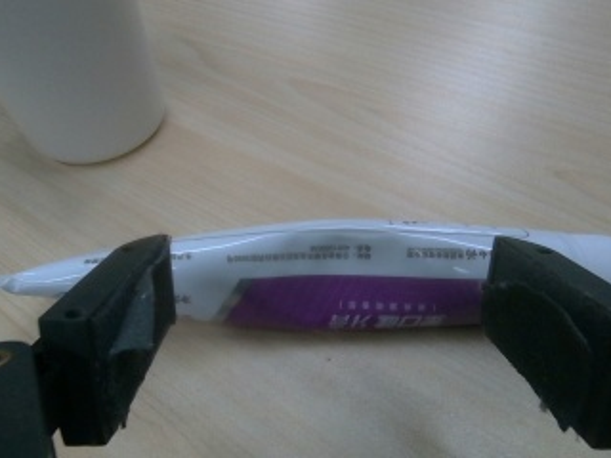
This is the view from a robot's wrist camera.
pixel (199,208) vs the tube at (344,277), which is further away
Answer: pixel (199,208)
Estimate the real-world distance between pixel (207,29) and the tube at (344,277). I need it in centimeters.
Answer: About 23 centimeters apart.
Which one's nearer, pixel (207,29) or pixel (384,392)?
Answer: It looks like pixel (384,392) is nearer.
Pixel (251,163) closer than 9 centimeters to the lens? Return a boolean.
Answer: False
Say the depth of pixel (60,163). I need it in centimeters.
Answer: It's roughly 20 centimeters from the lens.
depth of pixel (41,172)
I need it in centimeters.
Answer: Pixel (41,172) sits about 20 centimeters away.
